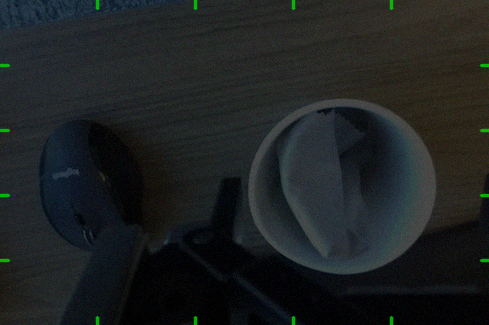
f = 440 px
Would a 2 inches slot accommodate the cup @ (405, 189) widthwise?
No
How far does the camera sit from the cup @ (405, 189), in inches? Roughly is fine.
9 inches
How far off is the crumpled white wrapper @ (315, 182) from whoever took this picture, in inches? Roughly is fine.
9 inches
